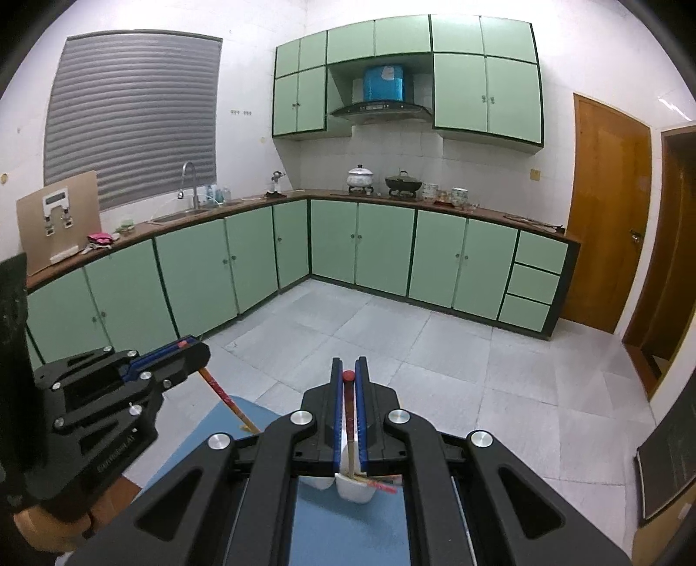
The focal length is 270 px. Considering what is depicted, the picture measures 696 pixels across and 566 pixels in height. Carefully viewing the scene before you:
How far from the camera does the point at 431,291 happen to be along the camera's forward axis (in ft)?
6.428

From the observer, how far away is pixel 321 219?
219.6 cm

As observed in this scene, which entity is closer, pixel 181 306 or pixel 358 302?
pixel 181 306

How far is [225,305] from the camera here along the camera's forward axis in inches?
65.75

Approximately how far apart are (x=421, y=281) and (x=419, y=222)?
44.7cm

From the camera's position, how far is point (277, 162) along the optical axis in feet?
7.877

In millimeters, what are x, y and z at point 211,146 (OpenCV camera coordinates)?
(-1110, -1220, 1715)

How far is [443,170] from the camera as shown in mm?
2007

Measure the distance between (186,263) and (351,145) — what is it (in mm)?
1888

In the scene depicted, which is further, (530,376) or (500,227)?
(500,227)

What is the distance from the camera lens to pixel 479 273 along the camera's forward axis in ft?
5.593

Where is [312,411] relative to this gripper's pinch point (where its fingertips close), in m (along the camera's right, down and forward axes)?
(-0.014, 0.004, -0.042)

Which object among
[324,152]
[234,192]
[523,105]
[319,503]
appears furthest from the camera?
[324,152]

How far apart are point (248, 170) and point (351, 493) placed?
2.482m

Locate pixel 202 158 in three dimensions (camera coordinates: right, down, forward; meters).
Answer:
(-1.154, -1.096, 1.689)

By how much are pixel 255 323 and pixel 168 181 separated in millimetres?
1265

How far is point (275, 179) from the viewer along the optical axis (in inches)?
90.73

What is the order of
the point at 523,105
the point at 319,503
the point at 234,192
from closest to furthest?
the point at 319,503
the point at 523,105
the point at 234,192

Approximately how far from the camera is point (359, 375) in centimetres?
10.8

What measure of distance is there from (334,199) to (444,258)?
0.983 meters

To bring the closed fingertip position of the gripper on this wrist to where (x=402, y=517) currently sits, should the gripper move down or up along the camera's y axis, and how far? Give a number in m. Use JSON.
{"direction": "down", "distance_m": 0.344}

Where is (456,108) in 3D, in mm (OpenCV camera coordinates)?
(743, -1290, 1382)

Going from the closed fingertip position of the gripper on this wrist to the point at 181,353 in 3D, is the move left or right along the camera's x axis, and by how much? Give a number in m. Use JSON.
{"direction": "left", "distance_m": 0.104}

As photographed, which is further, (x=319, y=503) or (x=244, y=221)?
(x=244, y=221)

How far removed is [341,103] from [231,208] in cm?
145.9

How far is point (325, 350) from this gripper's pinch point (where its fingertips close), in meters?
1.462

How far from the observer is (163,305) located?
4.131 feet
